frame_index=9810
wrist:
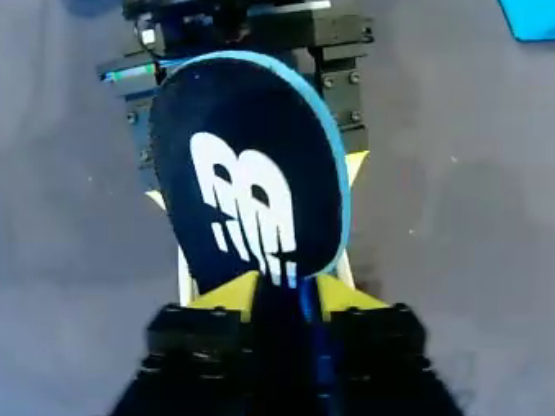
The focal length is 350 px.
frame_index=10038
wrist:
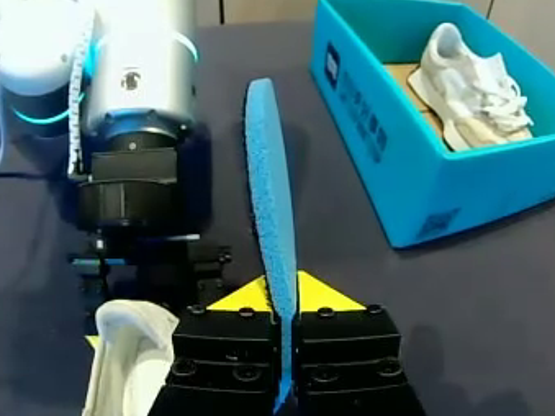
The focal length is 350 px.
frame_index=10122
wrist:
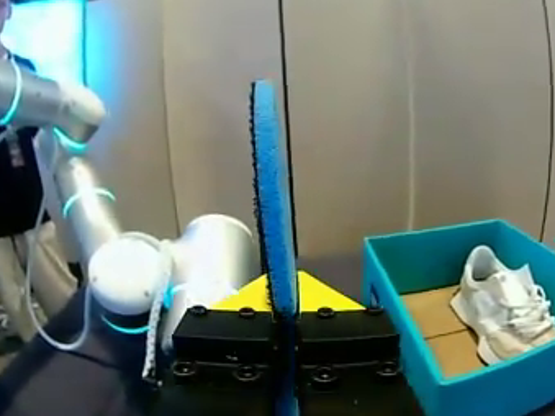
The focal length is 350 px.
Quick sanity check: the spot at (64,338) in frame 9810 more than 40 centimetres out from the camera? No.
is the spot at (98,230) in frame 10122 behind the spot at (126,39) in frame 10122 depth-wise No.
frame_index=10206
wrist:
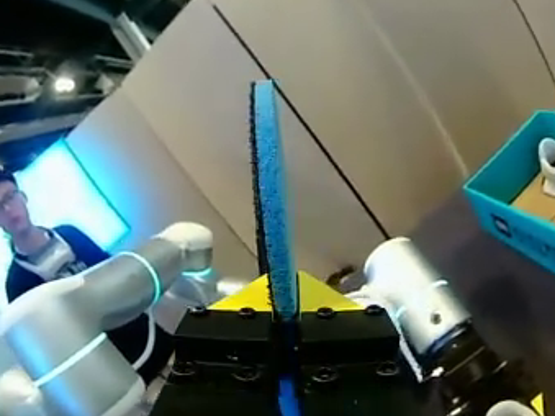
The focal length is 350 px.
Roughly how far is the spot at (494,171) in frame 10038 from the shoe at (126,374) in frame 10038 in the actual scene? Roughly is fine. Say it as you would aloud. Thirty-six centimetres.
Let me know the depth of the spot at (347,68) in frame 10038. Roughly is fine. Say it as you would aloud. Forty centimetres.
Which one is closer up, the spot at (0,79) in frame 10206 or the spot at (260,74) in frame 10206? The spot at (260,74) in frame 10206.
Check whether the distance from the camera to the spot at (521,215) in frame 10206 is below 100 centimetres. Yes.
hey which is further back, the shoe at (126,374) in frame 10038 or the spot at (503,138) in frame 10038 The spot at (503,138) in frame 10038.
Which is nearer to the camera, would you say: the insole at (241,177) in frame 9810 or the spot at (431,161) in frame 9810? The insole at (241,177) in frame 9810.
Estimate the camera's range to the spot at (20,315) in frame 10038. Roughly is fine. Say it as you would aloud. Twenty-nine centimetres.
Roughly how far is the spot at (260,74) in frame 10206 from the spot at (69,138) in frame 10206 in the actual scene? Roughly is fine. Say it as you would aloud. One hundred twenty-seven centimetres.
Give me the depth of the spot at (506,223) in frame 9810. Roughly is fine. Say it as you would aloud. Twenty-three centimetres.
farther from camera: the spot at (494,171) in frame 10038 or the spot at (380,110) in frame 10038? The spot at (380,110) in frame 10038.
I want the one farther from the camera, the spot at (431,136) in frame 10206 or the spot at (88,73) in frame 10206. The spot at (88,73) in frame 10206.
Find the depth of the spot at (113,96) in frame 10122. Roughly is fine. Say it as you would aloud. One hundred eighty centimetres.
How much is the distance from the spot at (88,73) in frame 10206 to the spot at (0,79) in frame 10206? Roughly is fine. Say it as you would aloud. One hundred sixty-nine centimetres.
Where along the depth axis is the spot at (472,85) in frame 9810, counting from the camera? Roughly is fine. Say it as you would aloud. Twenty-two centimetres.
